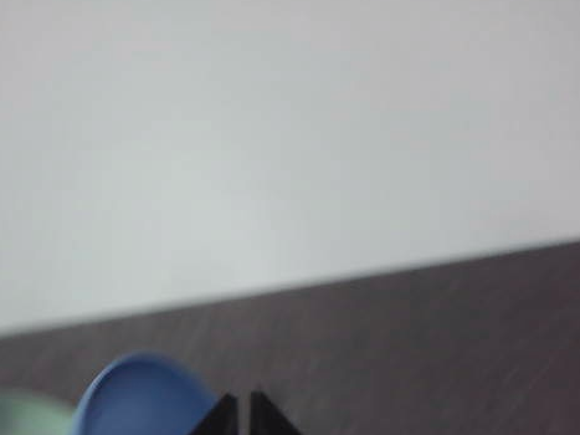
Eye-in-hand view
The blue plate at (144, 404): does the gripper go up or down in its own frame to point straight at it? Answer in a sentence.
In the gripper's own frame, pointing straight at the blue plate at (144, 404) requires the gripper to move down.

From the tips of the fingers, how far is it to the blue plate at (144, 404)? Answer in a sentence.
Measured at the fingertips, my distance to the blue plate is 31.5 centimetres.

